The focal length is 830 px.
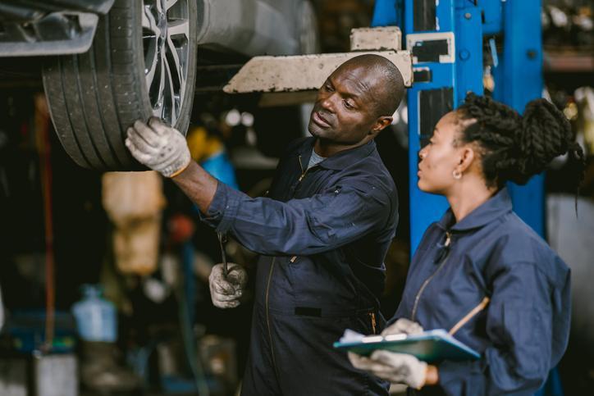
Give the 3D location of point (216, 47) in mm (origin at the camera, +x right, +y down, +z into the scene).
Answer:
(-318, -591, 3250)

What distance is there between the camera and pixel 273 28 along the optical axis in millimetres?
3949

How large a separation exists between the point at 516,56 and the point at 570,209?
2.68 metres

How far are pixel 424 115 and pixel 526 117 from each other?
3.78ft

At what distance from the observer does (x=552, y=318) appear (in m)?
2.07

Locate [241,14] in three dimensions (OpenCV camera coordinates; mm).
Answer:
(-223, -739, 3320)

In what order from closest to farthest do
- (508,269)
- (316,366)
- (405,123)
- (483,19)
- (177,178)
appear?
(508,269) → (177,178) → (316,366) → (483,19) → (405,123)

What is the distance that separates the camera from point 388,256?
602cm

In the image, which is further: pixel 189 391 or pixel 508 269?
pixel 189 391

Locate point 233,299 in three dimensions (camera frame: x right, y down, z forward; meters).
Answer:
(-0.23, 0.36, 2.95)

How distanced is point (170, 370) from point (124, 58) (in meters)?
4.43

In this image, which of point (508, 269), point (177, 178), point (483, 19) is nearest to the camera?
point (508, 269)

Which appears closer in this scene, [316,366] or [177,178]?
[177,178]

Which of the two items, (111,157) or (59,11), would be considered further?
(111,157)

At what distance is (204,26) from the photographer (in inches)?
117

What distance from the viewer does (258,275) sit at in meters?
2.87

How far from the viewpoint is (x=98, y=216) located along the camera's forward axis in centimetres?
642

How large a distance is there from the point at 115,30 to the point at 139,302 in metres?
4.63

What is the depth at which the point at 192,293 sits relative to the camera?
6.59m

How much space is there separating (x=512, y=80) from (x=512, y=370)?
2090 millimetres

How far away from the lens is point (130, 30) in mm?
2305

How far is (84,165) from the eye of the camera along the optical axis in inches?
101

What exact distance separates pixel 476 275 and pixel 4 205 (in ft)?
15.4
